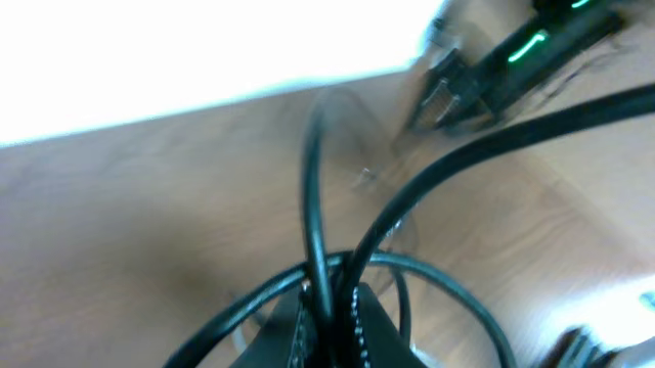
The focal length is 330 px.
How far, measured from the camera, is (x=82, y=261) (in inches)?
16.48

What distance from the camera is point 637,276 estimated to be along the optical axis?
2.272 feet

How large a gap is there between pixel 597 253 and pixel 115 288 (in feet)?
2.92

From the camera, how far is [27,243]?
0.41m

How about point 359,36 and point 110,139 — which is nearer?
point 110,139

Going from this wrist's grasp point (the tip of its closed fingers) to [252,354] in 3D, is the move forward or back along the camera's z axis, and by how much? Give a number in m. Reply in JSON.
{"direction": "back", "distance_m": 0.037}

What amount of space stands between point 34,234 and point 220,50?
41.4cm

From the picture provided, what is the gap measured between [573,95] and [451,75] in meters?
0.67

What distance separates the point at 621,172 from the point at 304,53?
76.8cm

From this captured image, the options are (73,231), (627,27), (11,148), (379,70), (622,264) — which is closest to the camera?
(627,27)

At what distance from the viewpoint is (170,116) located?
60.8 cm

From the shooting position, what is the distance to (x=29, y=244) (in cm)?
41.3

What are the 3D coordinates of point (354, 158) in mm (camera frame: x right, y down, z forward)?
(50, -51, 675)

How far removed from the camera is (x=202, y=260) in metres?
0.46

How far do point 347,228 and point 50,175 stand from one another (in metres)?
0.45

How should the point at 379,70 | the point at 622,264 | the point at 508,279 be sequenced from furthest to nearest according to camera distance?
the point at 379,70, the point at 622,264, the point at 508,279

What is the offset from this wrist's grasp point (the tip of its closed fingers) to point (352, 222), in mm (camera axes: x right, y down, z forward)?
(40, 32, 479)

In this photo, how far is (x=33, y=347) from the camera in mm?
354

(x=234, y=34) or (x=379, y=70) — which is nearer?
(x=234, y=34)

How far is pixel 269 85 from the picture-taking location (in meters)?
0.75

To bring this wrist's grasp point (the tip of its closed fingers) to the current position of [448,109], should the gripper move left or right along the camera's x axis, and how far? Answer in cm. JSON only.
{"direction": "right", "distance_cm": 11.4}

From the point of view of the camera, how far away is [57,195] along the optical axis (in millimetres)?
461

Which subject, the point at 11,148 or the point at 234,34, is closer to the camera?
the point at 11,148

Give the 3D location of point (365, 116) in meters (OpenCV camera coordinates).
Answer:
(0.084, -0.159, 0.777)

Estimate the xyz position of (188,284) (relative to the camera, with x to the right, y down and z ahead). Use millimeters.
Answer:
(-186, 133, 437)

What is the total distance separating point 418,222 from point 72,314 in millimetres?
524

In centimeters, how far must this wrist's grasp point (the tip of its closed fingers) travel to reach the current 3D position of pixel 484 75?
28.6
